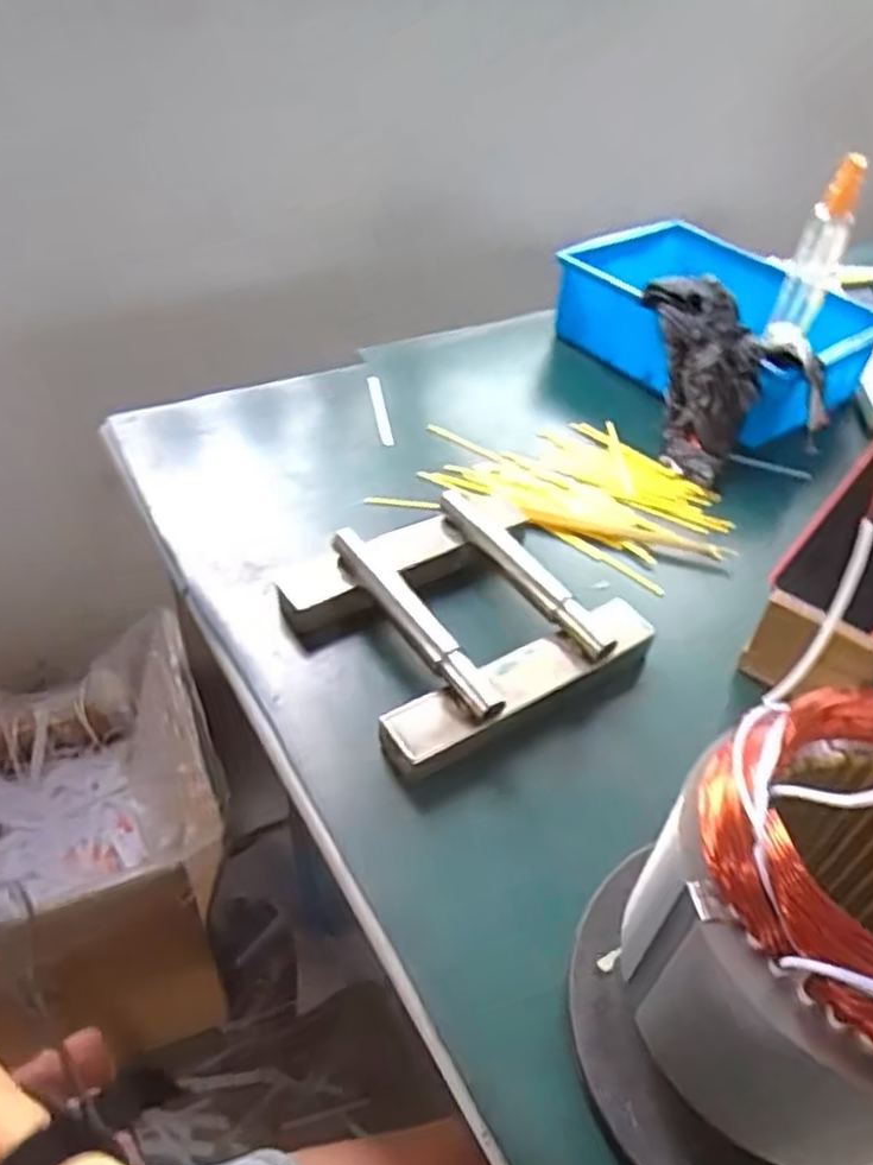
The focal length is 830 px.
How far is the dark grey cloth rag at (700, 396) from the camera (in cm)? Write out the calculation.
Opposite edges: (682, 277), (711, 489)
True size ≈ 19.1 cm
Apparent size = √((711 − 682)² + (489 − 277)²) = 214 px
Depth = focal length × true size ÷ apparent size = 830 × 19.1 ÷ 214 = 74.1 cm
